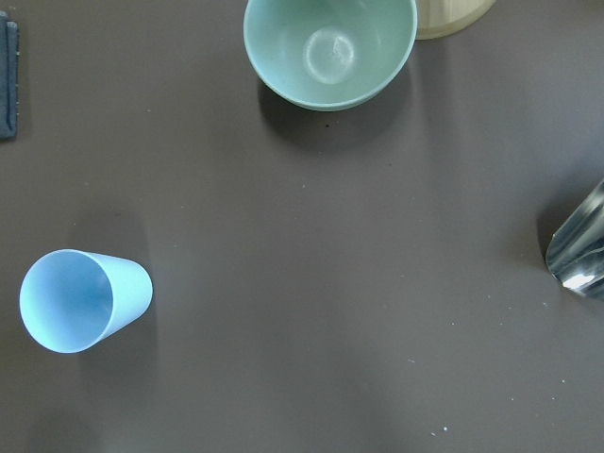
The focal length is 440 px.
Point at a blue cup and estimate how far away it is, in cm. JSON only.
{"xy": [83, 299], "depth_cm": 38.8}
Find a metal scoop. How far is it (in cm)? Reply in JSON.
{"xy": [581, 250], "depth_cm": 34.2}
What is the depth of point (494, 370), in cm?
35.8
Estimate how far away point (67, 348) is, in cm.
32.3
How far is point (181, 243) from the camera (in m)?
0.400
